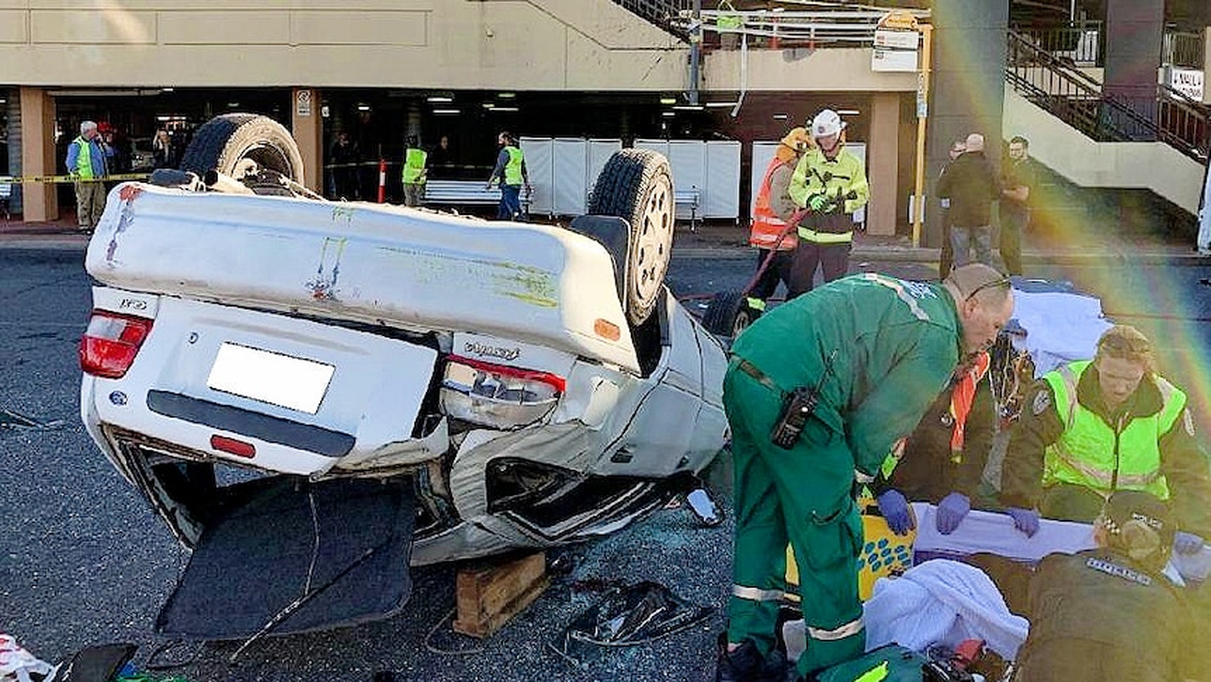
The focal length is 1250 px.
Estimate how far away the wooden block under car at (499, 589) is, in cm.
402.7
